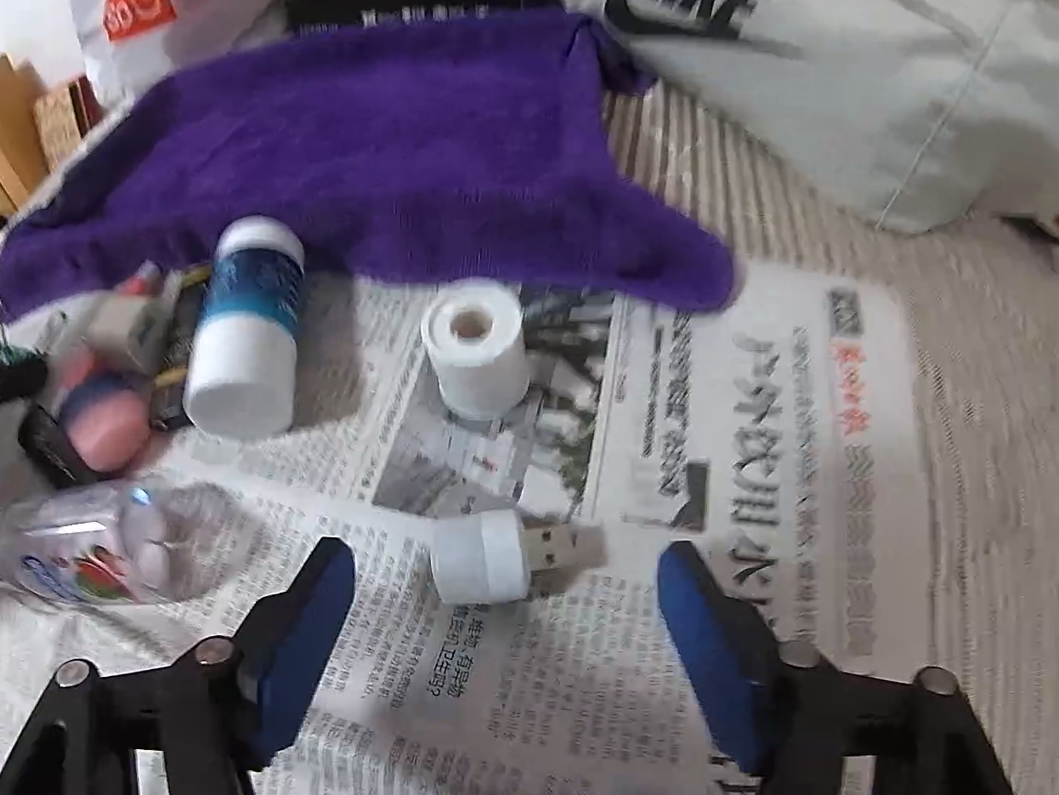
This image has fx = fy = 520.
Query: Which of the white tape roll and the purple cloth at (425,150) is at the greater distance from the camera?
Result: the purple cloth
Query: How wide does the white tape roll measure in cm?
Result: 2.6 cm
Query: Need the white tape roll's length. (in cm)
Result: 4.2 cm
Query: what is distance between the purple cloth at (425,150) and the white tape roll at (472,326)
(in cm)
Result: 13.7 cm
